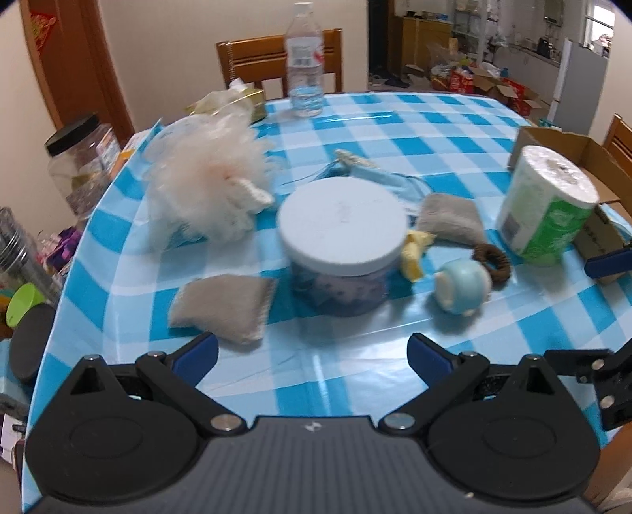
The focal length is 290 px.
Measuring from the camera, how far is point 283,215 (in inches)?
8.66

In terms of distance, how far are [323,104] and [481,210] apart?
1.292 feet

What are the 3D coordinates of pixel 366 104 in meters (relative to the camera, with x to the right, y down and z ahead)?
(0.111, -0.334, 0.540)

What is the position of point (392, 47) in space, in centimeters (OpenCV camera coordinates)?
(105.6, -290.9, 303.8)

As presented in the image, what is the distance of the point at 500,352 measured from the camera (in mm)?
208

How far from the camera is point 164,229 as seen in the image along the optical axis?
28.4cm

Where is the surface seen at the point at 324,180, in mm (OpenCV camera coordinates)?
(10, -73, 246)

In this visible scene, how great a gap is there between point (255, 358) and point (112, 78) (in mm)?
2191

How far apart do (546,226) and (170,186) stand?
0.367 meters

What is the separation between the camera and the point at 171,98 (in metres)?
1.688

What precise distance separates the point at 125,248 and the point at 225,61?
0.735 metres

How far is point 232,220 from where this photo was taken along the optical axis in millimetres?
269

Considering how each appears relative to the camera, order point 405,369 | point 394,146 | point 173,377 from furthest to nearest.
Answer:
point 394,146 → point 405,369 → point 173,377

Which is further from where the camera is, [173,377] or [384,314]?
[384,314]

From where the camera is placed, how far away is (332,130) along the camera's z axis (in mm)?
461

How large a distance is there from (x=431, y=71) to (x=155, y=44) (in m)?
3.240

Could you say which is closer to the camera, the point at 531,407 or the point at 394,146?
the point at 531,407

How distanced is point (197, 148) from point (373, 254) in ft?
0.620

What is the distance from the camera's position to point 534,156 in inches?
8.93

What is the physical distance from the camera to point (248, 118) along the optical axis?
291 millimetres

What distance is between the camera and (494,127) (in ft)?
1.606

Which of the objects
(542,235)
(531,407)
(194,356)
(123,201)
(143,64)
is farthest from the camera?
(143,64)

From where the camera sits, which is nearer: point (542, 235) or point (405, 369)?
point (405, 369)
